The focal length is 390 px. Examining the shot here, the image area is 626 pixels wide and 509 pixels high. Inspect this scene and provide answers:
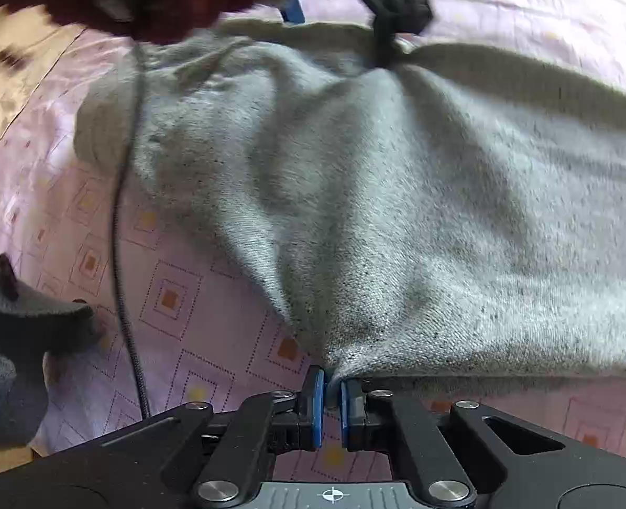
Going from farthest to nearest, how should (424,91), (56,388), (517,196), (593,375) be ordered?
(56,388) → (424,91) → (517,196) → (593,375)

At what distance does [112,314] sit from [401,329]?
0.585 ft

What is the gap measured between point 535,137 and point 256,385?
0.188 meters

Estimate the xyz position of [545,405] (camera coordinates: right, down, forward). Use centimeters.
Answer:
(9.3, 5.9, 12.6)

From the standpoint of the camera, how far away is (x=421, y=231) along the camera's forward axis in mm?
160

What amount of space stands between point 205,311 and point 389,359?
108 mm

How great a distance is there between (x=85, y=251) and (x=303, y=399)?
0.746ft

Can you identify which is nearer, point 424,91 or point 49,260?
point 424,91

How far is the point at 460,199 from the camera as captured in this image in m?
0.164

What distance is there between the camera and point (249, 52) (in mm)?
228

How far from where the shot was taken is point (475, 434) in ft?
0.233

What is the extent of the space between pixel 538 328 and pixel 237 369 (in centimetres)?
13.9

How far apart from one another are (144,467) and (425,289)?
118 millimetres

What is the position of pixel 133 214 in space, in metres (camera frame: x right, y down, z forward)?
(-0.121, -0.029, 0.243)

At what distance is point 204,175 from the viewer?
216 millimetres

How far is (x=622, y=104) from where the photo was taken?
0.522 feet

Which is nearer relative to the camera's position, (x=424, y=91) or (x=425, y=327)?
(x=425, y=327)

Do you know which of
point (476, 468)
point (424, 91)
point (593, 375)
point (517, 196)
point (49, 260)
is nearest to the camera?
point (476, 468)

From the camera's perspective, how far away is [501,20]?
26.8cm

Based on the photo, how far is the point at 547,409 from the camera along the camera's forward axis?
125mm

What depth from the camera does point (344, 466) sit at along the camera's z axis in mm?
158

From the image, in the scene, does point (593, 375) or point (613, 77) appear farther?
point (613, 77)

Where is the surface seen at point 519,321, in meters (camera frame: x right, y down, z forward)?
(0.079, 0.024, 0.133)
